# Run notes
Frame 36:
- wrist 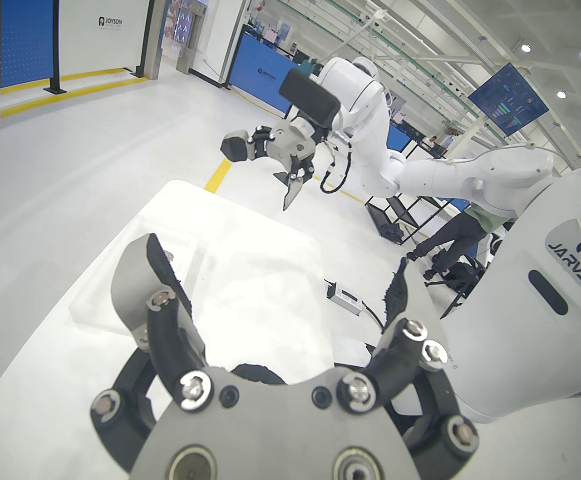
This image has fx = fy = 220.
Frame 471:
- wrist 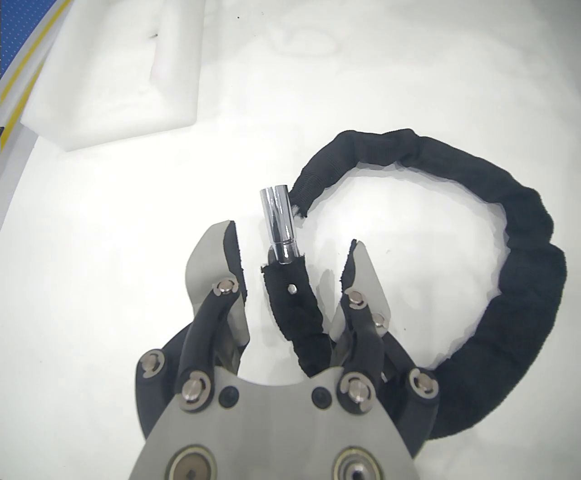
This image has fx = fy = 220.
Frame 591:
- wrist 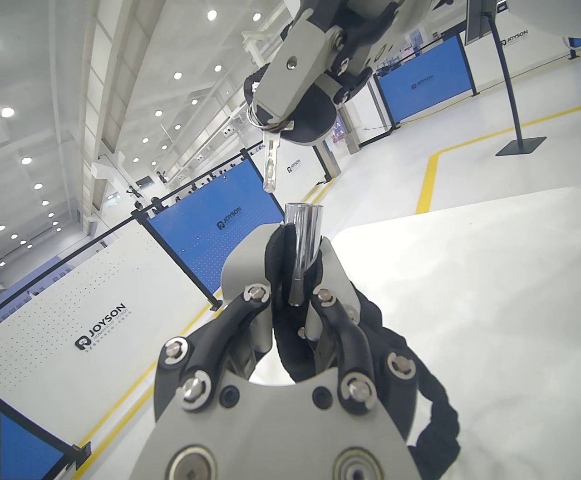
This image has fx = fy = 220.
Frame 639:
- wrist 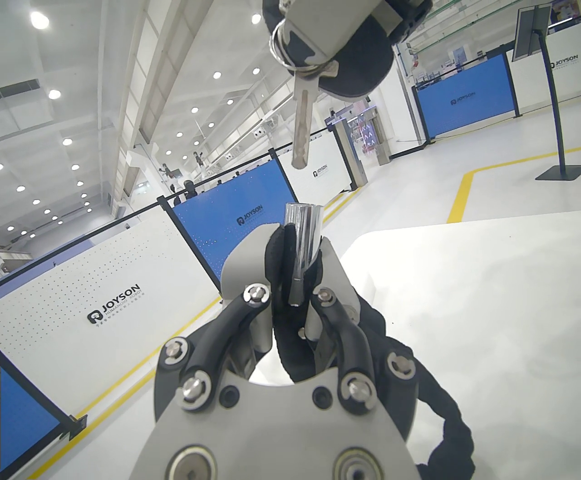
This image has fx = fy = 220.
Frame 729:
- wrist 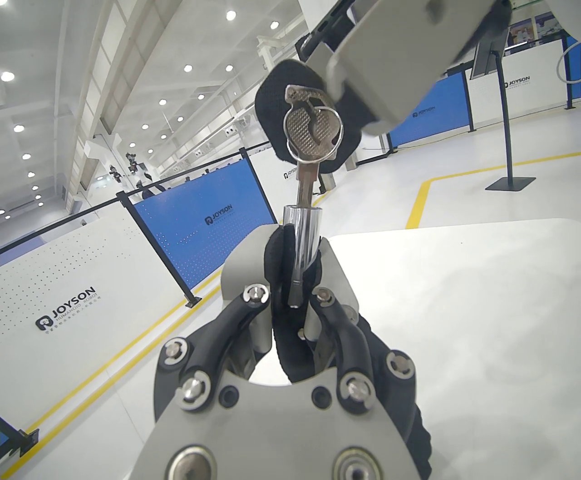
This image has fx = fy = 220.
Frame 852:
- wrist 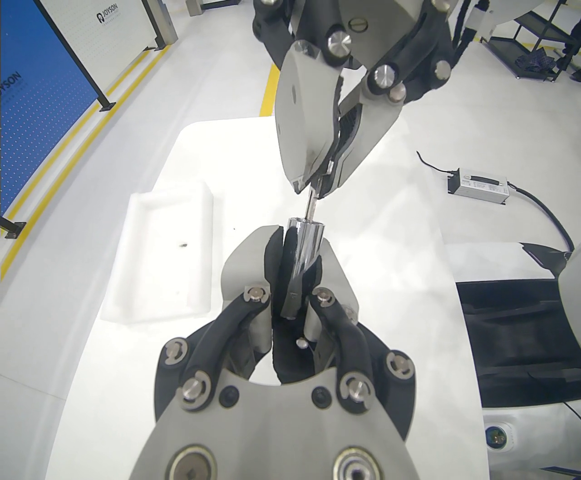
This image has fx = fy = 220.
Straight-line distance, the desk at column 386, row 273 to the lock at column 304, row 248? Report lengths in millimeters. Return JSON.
{"result_mm": 297}
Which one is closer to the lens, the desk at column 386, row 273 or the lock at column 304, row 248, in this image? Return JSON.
{"result": "lock"}
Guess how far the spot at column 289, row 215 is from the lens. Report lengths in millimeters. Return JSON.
{"result_mm": 424}
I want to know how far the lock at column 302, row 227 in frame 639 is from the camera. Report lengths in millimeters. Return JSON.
{"result_mm": 104}
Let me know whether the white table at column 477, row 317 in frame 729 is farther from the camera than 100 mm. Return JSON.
{"result": true}
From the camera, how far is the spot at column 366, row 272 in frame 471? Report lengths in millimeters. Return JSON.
{"result_mm": 101}
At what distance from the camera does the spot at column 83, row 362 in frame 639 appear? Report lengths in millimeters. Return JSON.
{"result_mm": 1683}
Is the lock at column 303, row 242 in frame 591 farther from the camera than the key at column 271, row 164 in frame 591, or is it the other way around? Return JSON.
{"result": "key"}
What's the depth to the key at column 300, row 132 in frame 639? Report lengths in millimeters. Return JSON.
{"result_mm": 96}
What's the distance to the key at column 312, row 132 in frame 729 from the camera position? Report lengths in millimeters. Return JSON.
{"result_mm": 93}
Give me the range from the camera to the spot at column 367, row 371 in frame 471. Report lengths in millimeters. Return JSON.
{"result_mm": 62}
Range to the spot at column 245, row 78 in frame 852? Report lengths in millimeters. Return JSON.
{"result_mm": 2015}
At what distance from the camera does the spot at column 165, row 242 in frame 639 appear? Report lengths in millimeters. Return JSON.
{"result_mm": 2114}
